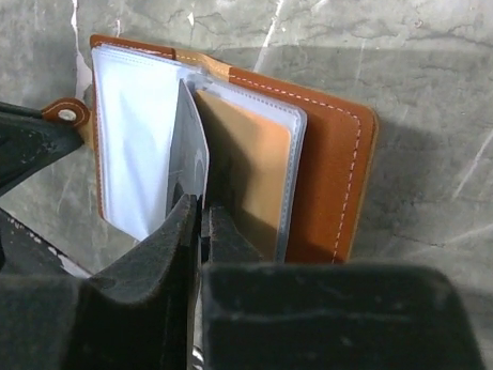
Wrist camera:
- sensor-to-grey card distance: 0.17 m.
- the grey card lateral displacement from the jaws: 0.01 m left.
